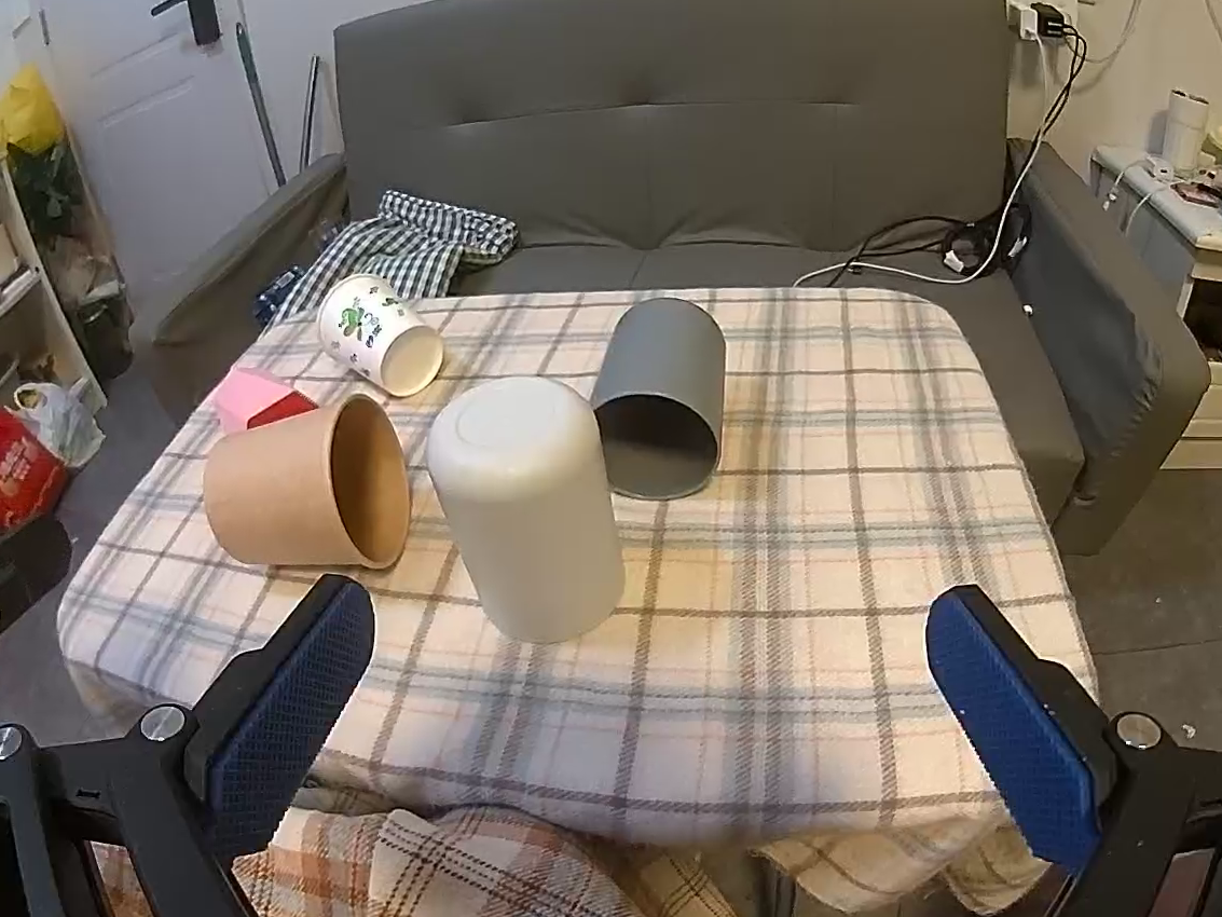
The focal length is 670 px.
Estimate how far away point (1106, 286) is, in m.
0.622
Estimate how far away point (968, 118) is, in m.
0.869
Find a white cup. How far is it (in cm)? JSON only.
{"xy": [369, 331], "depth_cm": 41.3}
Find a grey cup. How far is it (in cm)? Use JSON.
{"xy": [662, 374], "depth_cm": 32.0}
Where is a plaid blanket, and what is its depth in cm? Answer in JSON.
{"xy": [752, 696], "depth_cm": 25.0}
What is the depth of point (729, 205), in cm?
101.0
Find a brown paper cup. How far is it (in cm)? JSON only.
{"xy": [315, 487], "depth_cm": 26.9}
